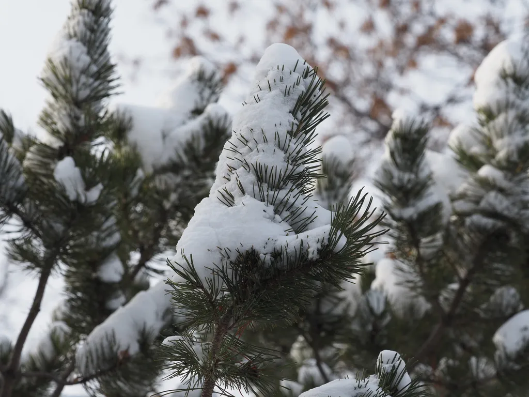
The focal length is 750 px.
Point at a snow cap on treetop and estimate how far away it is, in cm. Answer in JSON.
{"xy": [275, 62], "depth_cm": 92.7}
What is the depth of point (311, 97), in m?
0.91
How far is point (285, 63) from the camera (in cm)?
92.3
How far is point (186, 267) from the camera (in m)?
0.84
